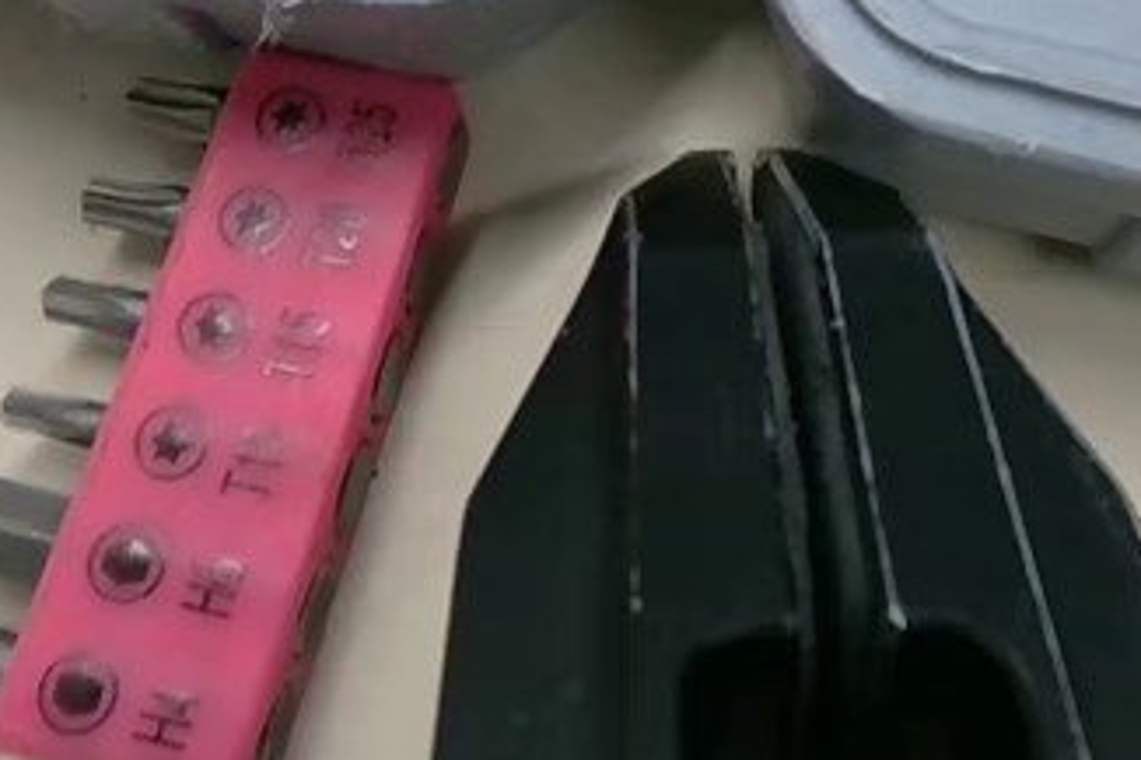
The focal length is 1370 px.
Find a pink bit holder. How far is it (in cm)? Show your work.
Pixel: (232, 425)
Edge pixels: (121, 384), (374, 467)
Apparent size = sqrt((374 - 121)**2 + (467 - 384)**2) = 266 px
Actual size ~ 1.7 cm
Distance from the camera = focal length * actual size / apparent size = 1370 * 1.7 / 266 = 8.8 cm
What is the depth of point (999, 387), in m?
0.07
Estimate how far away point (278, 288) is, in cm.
9.1
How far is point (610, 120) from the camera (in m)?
0.10
